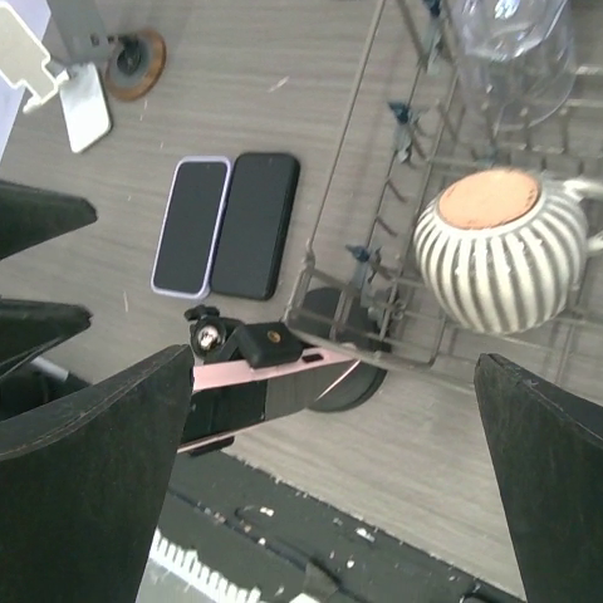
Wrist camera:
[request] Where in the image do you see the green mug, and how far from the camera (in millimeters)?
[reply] The camera can't see the green mug from here.
[request] Find the lilac-edged phone. Give the pixel, then the depth in millimeters.
[reply] 192,226, 513 millimeters
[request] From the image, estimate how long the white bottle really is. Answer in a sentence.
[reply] This photo doesn't show any white bottle.
[request] Locate a striped mug with one point.
[reply] 503,258
[request] Where in the image do you see a black phone, and how far from the camera (in millimeters)?
[reply] 255,224, 484 millimeters
